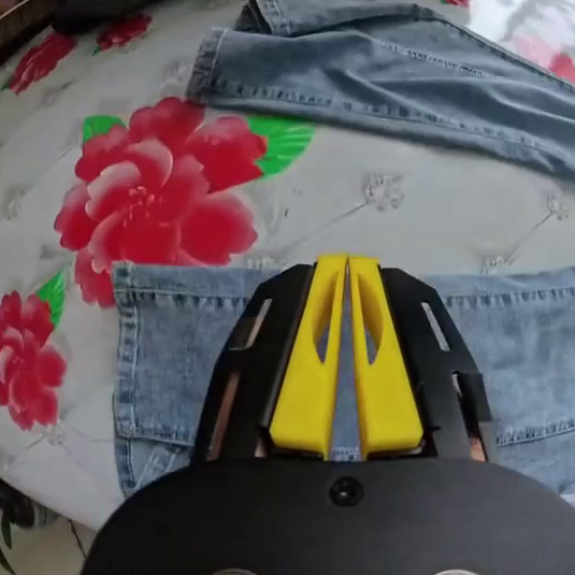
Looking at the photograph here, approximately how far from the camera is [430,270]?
233mm

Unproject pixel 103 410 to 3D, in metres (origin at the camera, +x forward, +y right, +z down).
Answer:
(0.236, -0.166, 0.108)

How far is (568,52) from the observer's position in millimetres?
263

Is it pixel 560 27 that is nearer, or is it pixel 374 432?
pixel 374 432

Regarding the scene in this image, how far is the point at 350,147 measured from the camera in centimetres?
25.4

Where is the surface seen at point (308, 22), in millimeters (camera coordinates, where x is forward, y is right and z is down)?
(254, 8, -290)

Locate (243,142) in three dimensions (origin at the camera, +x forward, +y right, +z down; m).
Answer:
(0.260, -0.045, -0.131)

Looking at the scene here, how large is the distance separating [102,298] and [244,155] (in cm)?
18.0

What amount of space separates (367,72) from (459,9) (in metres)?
0.260

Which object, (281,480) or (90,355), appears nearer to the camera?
(281,480)

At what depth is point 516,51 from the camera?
0.267m

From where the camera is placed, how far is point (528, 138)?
241 millimetres

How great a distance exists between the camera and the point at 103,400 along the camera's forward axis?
237 mm

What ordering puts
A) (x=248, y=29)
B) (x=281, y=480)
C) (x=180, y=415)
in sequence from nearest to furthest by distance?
(x=281, y=480) < (x=180, y=415) < (x=248, y=29)

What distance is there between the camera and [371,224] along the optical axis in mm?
242

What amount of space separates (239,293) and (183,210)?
9.1 centimetres

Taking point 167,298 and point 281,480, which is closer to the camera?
point 281,480

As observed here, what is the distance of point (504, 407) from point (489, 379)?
0.029 meters

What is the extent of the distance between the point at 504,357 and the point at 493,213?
0.449 ft

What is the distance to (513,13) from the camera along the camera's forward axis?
0.282 m

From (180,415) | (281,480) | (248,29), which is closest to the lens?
(281,480)

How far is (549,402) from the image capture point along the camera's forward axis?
18.9 centimetres

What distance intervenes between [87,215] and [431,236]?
325 mm
